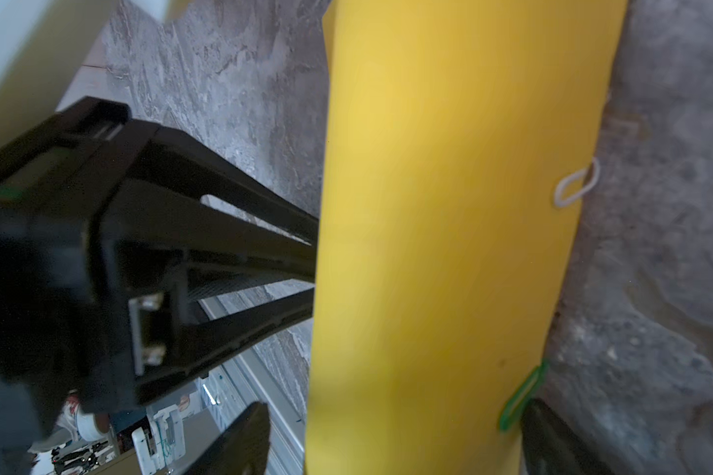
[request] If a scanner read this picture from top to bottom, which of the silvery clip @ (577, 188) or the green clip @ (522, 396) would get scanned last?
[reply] the green clip
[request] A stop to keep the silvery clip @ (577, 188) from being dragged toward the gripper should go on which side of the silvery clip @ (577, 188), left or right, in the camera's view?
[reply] left
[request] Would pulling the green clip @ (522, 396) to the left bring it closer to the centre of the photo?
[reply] yes
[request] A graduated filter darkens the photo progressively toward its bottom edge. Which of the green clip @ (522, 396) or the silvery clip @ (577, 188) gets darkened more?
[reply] the green clip
